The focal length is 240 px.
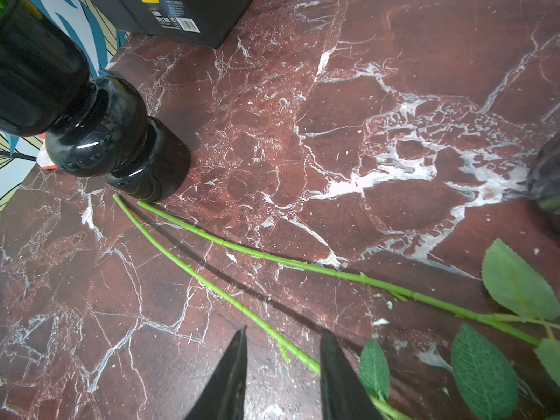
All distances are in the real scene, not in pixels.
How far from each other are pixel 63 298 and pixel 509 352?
44.9 centimetres

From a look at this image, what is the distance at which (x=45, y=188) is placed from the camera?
40.0cm

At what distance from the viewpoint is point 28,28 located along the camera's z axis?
160 millimetres

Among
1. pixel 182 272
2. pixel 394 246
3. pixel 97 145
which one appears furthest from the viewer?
pixel 182 272

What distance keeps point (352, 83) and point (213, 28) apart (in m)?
0.23

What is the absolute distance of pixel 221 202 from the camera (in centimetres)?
27.0

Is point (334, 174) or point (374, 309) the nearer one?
point (374, 309)

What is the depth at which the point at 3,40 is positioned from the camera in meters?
0.15

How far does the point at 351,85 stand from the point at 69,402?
0.44m

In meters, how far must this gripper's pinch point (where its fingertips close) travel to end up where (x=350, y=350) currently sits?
0.11

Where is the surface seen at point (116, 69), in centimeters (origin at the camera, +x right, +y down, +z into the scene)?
(-32.3, -25.8, 46.2)

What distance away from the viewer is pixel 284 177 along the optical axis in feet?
0.83

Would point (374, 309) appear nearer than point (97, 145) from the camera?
Yes

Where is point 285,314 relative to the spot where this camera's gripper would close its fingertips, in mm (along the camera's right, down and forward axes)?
(4, 35, 110)

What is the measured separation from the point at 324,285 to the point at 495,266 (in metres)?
0.12

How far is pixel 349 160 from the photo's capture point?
235 millimetres

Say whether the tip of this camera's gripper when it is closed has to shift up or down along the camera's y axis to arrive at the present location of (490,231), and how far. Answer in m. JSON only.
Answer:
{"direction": "up", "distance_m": 0.034}

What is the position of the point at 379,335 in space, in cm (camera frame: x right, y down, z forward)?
(7.5, 8.9, 17.9)

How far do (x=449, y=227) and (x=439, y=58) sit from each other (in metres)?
0.17

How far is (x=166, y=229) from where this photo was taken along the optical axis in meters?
0.28

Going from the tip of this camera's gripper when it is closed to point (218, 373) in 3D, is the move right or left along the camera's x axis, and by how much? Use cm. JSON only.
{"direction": "left", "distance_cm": 1.9}

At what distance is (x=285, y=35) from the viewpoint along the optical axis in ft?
1.09

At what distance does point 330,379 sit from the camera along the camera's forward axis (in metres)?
0.07

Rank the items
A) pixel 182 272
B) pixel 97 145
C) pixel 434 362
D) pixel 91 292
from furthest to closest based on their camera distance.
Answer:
pixel 91 292
pixel 182 272
pixel 97 145
pixel 434 362

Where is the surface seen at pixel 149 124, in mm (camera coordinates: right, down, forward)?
(-150, -91, 270)

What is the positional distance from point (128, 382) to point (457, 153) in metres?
0.37

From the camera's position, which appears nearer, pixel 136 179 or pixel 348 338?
pixel 348 338
